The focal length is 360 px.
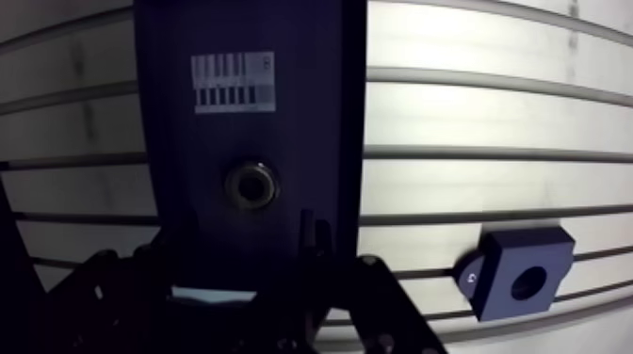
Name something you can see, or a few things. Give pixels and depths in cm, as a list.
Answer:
- housing block (499, 265): 23.5 cm

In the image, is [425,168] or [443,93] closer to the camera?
[443,93]

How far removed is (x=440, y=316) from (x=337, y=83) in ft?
0.728

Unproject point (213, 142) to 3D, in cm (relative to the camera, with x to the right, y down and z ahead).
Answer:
(-6.2, -2.8, 21.9)

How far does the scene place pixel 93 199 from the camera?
0.243 meters

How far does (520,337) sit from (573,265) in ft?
0.290

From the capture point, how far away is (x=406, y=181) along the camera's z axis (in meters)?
0.236

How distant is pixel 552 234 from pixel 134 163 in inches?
12.70

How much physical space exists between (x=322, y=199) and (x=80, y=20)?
0.694 ft

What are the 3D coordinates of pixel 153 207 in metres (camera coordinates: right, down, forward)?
(-0.116, 0.015, 0.244)

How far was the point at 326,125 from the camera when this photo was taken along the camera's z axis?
8.44 inches

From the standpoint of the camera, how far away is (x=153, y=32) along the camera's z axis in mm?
188

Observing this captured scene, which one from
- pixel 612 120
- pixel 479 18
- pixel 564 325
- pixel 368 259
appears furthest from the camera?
pixel 564 325

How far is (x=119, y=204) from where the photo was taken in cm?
24.5

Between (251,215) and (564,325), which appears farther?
(564,325)

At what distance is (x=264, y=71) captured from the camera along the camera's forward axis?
0.201 metres

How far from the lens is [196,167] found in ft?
0.739

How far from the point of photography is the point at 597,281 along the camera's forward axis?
0.279 m
